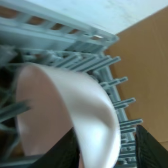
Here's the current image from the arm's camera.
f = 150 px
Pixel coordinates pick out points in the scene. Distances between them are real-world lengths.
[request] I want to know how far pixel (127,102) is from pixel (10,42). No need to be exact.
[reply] approx. 26 cm
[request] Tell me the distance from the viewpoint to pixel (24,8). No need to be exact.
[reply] approx. 18 cm
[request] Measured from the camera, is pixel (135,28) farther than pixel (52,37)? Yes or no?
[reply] yes
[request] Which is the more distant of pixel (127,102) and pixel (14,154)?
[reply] pixel (127,102)
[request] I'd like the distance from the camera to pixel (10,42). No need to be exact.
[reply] approx. 23 cm
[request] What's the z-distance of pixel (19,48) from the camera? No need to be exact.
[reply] approx. 25 cm
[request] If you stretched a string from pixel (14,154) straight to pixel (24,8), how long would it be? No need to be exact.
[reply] approx. 18 cm
